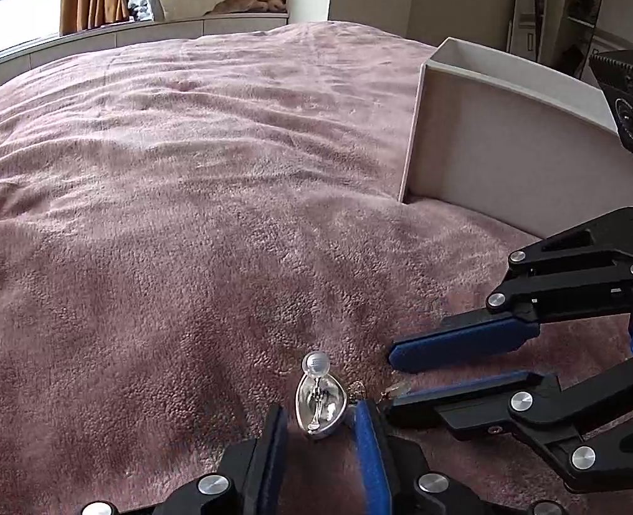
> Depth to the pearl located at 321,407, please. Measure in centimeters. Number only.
11.9
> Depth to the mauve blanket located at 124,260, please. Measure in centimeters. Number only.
15.7
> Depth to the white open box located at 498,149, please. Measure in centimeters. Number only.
21.5
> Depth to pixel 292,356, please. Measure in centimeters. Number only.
13.7
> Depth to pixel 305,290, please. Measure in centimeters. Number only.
16.2
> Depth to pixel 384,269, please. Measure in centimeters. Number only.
17.9
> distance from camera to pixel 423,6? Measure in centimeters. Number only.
143.6
